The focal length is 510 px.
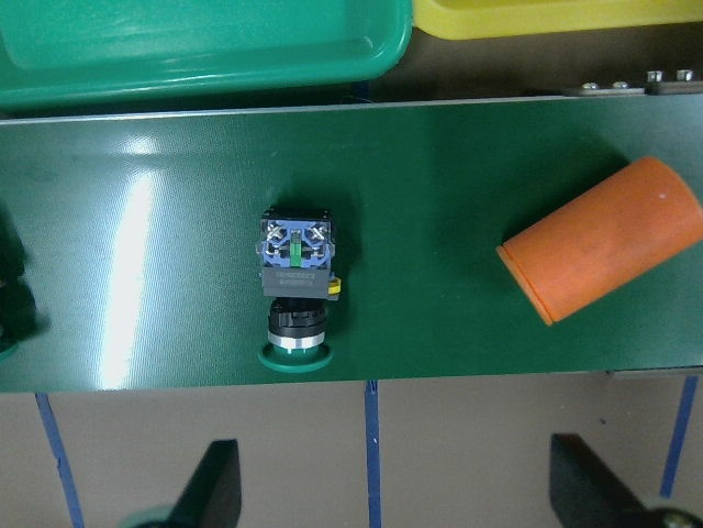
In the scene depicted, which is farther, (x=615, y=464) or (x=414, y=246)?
(x=615, y=464)

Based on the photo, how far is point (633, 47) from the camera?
0.298 m

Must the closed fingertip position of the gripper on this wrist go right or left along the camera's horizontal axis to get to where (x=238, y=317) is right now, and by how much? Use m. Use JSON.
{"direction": "left", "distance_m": 0.078}

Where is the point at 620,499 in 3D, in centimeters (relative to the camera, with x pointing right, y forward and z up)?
(5.7, 11.1, -5.2)

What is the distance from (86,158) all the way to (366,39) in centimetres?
16.0

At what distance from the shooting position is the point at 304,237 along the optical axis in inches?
9.63

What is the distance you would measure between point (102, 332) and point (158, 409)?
0.387 feet

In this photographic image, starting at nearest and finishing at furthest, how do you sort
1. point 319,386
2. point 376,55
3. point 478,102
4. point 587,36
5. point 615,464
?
point 478,102
point 376,55
point 587,36
point 319,386
point 615,464

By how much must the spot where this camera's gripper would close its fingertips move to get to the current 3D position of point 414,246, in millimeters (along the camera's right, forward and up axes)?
(19, 110, 67)

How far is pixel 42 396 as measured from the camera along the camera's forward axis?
376 mm

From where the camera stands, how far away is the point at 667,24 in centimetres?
29.4

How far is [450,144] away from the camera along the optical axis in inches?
9.86

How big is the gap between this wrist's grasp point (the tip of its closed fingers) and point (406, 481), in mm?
276

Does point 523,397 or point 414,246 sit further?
point 523,397

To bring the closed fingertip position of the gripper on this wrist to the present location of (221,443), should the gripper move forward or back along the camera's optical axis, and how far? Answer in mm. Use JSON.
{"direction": "back", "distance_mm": 19}

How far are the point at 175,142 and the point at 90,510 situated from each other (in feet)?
1.106

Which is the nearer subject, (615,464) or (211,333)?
(211,333)

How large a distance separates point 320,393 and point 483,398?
0.123 m

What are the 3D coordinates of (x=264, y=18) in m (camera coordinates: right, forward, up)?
(-0.053, 0.285, 0.136)

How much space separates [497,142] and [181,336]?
0.656ft

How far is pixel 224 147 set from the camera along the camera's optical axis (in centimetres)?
25.1

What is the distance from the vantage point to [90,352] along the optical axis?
0.956 ft

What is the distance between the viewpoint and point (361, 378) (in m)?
0.297

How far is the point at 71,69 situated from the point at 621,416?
0.444 metres

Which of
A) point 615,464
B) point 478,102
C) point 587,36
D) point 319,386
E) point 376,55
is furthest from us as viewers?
point 615,464

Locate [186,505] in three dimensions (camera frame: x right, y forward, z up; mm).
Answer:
(-38, 111, -54)

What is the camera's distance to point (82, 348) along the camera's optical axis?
291mm
